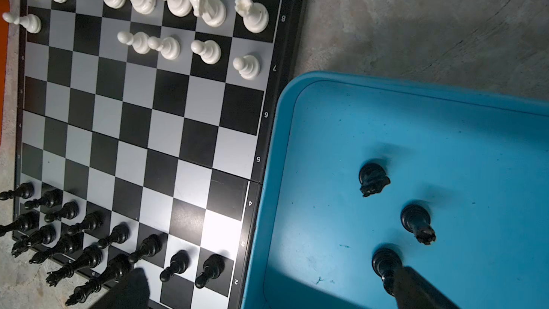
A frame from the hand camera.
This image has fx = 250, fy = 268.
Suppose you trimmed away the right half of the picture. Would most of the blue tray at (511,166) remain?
No.

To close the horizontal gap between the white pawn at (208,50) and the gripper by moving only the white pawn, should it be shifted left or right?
Right.

